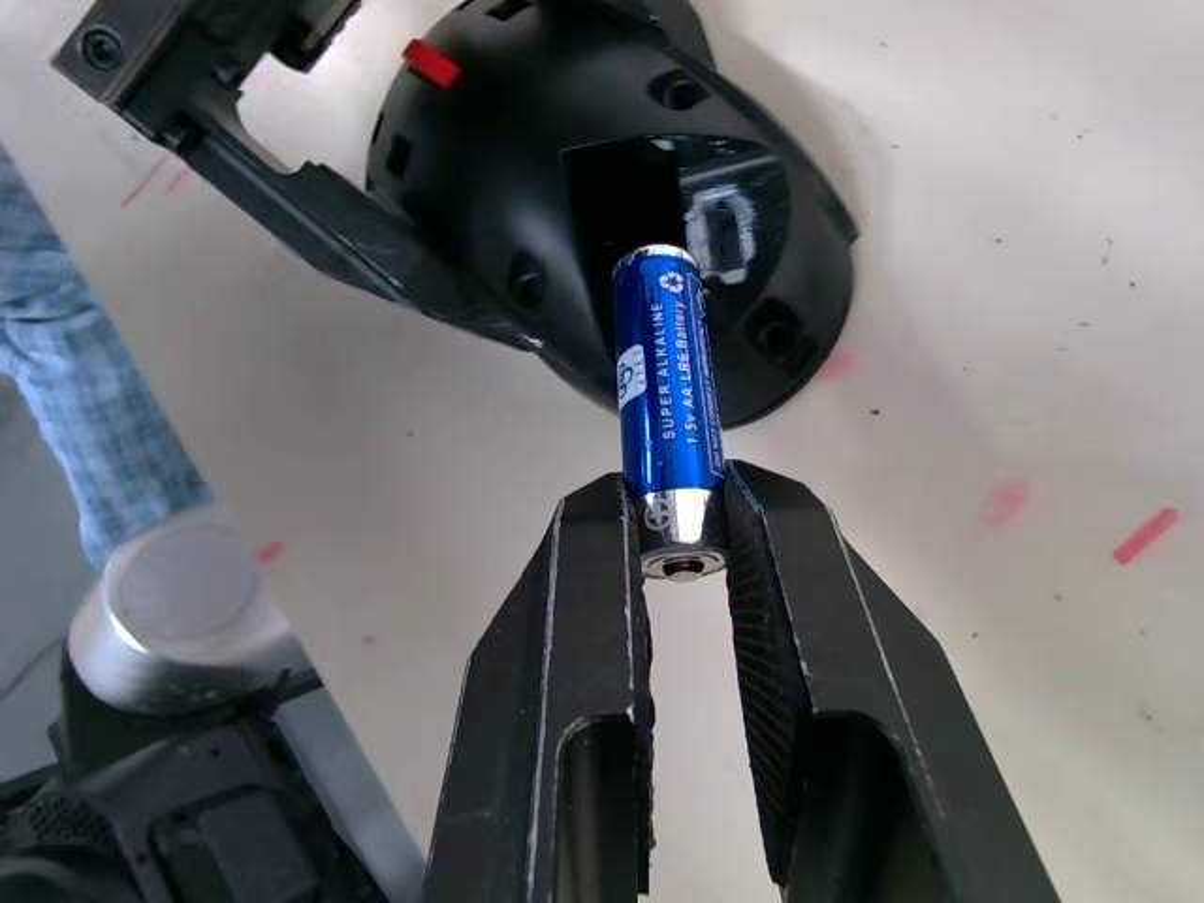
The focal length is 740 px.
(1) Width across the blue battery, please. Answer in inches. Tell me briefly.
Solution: Around 0.6 in, I'd say.
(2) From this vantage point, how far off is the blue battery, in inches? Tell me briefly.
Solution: Estimated at 4.2 in.
